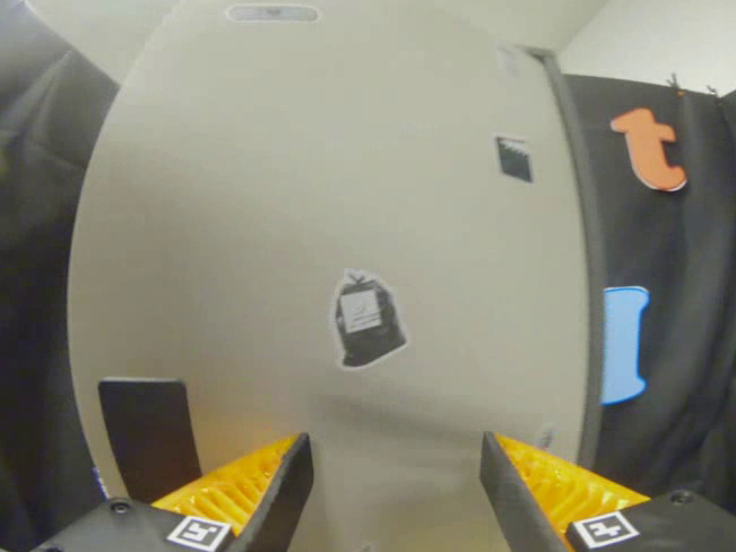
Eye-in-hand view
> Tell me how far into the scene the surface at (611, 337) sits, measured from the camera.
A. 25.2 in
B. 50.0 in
A
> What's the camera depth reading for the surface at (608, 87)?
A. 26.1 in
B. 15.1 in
A
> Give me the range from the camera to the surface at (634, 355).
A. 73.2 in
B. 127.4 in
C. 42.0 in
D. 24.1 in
D
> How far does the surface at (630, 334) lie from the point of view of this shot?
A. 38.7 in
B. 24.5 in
B
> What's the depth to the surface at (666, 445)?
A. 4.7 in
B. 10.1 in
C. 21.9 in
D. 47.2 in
C
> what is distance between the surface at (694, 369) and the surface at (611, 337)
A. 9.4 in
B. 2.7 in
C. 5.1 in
A
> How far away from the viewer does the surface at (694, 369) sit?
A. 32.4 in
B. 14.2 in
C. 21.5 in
C
